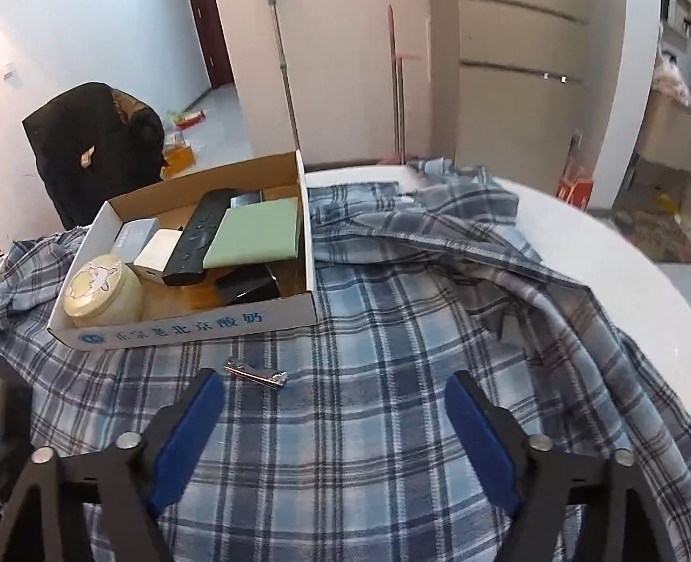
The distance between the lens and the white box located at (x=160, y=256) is 10.4 inches.
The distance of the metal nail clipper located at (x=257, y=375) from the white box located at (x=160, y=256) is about 5.8 inches.
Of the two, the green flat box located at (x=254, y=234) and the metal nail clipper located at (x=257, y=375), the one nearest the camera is the metal nail clipper.
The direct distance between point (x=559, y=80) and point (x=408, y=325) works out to 48.5 inches.
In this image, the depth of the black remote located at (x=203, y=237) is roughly 10.1 inches.
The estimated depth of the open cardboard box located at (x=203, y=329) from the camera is 8.5 inches.
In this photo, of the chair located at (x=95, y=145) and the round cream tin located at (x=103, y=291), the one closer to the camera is the round cream tin.
